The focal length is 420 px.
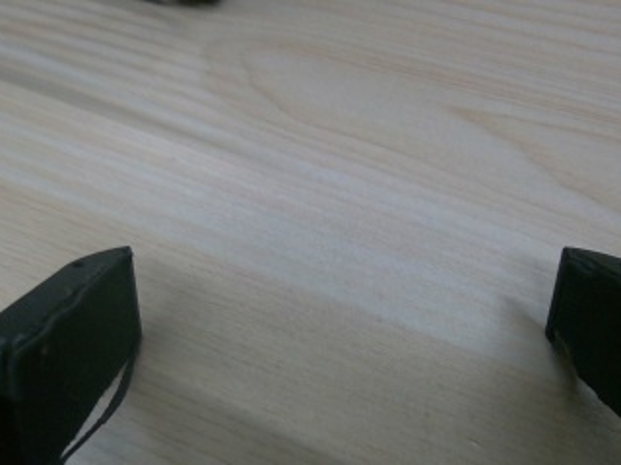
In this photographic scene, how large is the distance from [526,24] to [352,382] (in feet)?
0.452

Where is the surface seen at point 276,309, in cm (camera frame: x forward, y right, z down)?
(10.0, -0.8, 1.8)

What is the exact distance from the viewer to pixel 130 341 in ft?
0.274

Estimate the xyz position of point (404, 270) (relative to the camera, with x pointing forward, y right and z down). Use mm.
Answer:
(105, 23, 9)

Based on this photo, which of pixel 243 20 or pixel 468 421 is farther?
pixel 243 20

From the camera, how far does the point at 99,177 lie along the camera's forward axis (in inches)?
4.61

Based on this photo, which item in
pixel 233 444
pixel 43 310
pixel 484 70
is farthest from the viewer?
pixel 484 70

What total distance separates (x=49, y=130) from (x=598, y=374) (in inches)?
5.87

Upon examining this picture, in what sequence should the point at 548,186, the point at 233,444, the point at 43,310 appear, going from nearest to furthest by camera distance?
the point at 43,310 < the point at 233,444 < the point at 548,186

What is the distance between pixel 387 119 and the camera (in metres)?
0.128

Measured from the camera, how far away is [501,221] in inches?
4.39

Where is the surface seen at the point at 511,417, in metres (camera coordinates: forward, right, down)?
(0.089, 0.042, 0.039)

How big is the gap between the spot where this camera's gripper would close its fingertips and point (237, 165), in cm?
3.8

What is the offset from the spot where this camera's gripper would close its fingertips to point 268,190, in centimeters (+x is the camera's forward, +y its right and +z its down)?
(0.3, -1.8, -1.8)

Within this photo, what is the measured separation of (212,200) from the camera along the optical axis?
4.48 inches

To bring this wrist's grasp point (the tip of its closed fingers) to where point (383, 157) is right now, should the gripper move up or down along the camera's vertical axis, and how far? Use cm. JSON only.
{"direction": "up", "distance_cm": 2.8}

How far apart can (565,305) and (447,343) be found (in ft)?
0.087

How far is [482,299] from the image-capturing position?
4.00 inches

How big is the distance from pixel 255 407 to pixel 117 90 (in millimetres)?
106

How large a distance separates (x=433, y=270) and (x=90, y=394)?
78 mm

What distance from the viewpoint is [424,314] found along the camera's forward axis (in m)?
0.100

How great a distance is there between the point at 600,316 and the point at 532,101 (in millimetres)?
84

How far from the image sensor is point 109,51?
0.462ft

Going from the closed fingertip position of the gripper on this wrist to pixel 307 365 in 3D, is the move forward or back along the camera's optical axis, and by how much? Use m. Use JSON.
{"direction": "back", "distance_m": 0.018}

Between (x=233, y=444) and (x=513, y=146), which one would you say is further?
(x=513, y=146)

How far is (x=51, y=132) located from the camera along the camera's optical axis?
12.4cm

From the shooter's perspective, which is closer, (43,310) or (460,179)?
(43,310)
